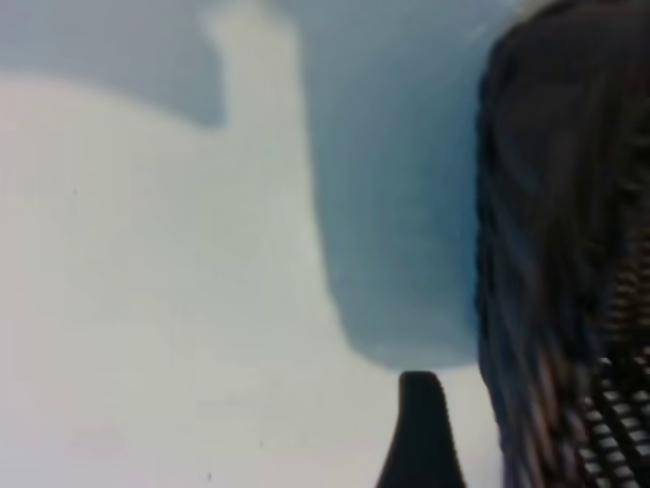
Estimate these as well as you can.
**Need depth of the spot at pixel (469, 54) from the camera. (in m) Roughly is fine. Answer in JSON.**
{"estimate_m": 0.15}

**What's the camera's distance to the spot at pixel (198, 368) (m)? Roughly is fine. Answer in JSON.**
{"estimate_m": 0.17}

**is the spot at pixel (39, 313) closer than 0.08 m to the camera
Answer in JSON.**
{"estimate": false}

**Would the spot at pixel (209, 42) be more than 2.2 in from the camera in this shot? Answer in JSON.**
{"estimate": true}

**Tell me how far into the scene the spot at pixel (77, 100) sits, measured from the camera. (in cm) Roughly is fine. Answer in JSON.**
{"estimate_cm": 13}

